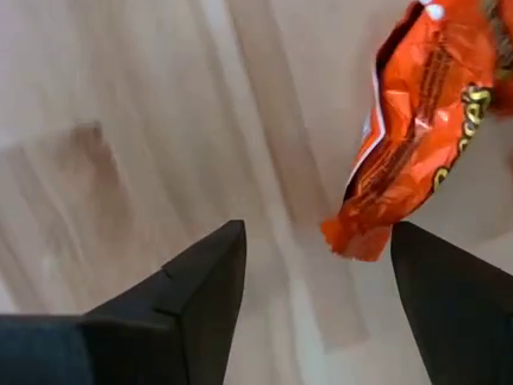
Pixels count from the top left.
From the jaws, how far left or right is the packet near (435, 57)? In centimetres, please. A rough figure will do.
3 right
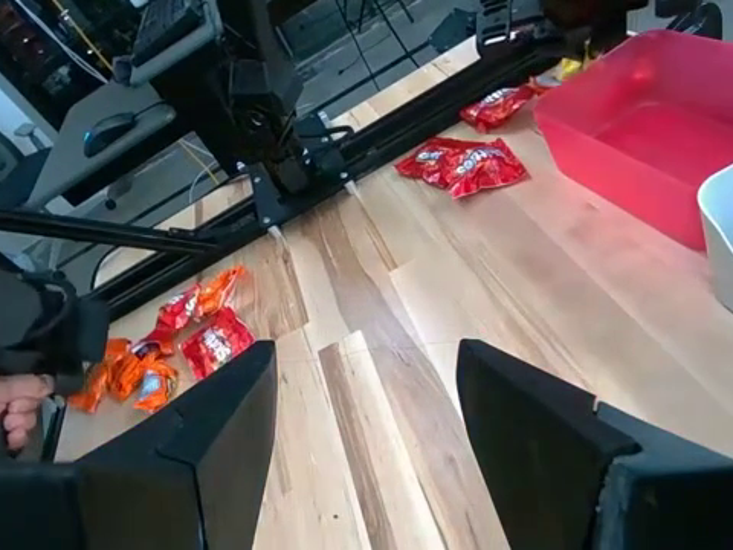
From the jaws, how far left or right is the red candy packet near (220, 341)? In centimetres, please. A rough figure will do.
12 left
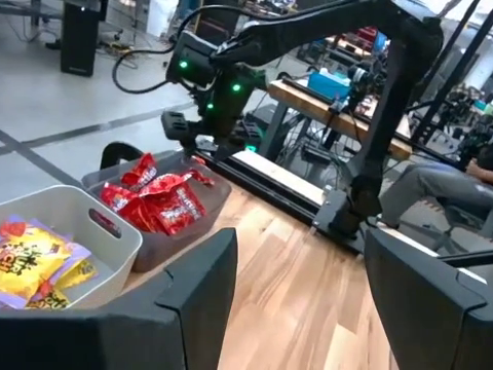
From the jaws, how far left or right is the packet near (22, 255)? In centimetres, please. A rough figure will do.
27 left
